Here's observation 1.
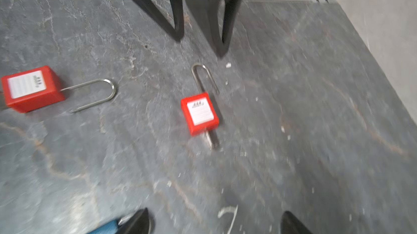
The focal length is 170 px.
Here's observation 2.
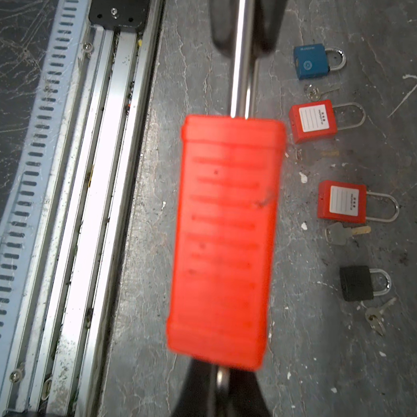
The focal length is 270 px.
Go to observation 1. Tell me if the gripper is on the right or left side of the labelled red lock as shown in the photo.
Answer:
right
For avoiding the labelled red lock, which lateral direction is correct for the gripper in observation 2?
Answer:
left
